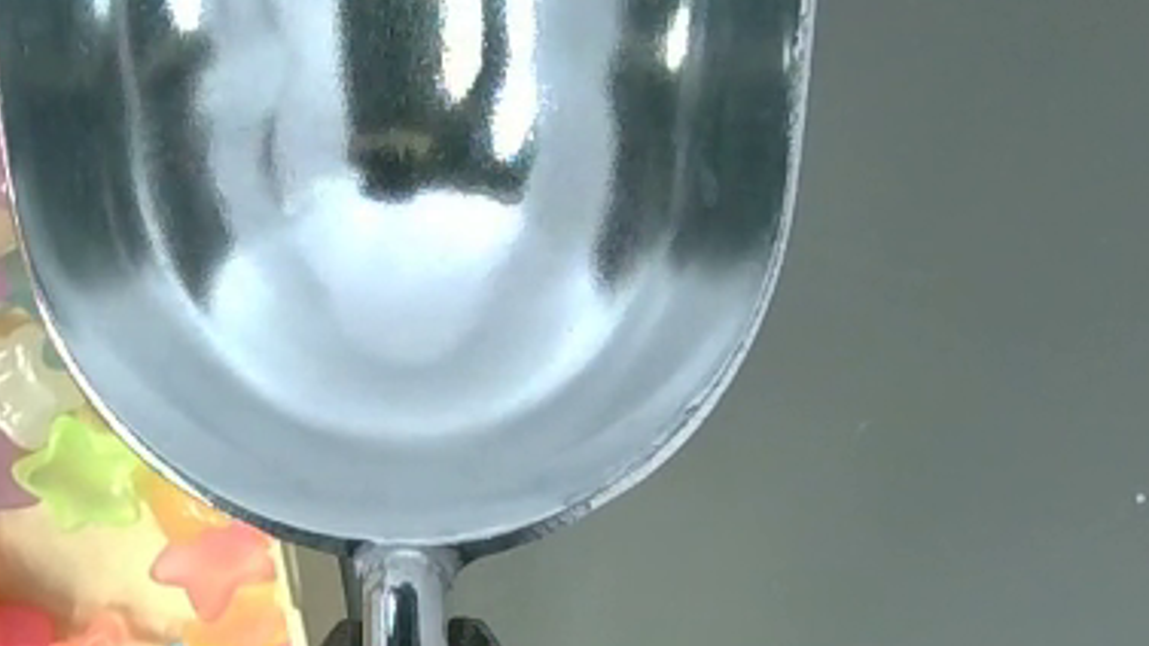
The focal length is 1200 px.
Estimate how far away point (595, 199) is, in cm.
9.9
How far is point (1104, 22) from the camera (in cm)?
16.9
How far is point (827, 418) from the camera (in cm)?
20.0
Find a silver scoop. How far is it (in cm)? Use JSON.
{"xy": [400, 47], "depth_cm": 9.3}
